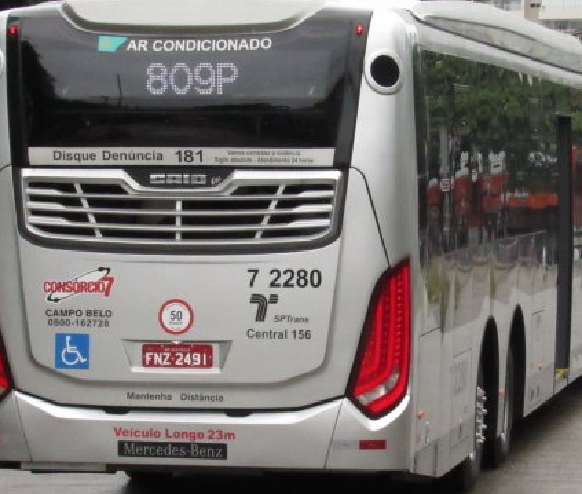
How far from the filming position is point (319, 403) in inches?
366

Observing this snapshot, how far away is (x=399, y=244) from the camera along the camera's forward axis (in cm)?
935

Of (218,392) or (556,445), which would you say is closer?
(218,392)

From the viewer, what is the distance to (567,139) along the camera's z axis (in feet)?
51.7

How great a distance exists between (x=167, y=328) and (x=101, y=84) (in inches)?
52.6

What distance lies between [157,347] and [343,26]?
6.25 feet

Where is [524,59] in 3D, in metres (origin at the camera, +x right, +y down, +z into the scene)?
(1.71, -1.37, 13.51)

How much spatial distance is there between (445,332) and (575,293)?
5972 mm

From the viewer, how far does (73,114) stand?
31.7 ft

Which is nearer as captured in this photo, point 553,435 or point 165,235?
point 165,235

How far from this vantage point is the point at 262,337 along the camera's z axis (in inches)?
367

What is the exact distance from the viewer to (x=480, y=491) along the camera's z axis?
11842 mm

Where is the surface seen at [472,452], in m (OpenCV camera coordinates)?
(1.13, 1.28, 11.50)

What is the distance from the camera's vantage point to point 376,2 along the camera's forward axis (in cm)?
977

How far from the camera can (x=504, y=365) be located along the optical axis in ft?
41.3

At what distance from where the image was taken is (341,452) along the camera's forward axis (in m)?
9.24

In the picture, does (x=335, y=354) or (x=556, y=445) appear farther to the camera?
(x=556, y=445)

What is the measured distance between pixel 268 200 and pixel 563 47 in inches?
272

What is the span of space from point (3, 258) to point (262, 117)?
1.56 meters

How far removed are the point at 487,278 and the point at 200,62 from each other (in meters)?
3.05

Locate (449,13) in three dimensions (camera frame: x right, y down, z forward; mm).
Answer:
(939, -1388, 10960)
